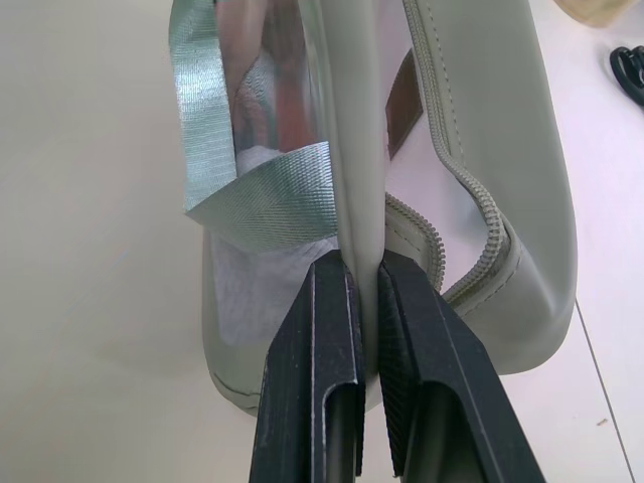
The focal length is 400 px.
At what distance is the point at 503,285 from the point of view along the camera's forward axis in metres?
0.09

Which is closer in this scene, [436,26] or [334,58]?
[334,58]

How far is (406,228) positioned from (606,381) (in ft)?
0.96

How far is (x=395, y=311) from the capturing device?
0.07m

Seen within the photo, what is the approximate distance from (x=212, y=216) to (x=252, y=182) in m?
0.03

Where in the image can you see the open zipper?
[474,216]

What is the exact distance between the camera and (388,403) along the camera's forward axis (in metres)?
0.07

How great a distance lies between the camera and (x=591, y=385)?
0.28 meters

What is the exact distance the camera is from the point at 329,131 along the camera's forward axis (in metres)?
0.08

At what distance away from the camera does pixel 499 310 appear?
0.318 ft

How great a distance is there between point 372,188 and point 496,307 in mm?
46

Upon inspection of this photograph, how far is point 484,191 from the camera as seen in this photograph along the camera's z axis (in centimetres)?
9.9

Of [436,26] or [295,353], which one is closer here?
[295,353]

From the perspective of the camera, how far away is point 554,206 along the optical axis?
0.11m

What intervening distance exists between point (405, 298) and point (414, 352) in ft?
0.04

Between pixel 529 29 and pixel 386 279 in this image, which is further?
pixel 529 29

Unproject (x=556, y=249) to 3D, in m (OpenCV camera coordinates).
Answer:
(0.066, 0.002, 0.108)

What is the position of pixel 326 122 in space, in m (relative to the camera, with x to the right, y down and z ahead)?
(0.002, -0.024, 0.080)
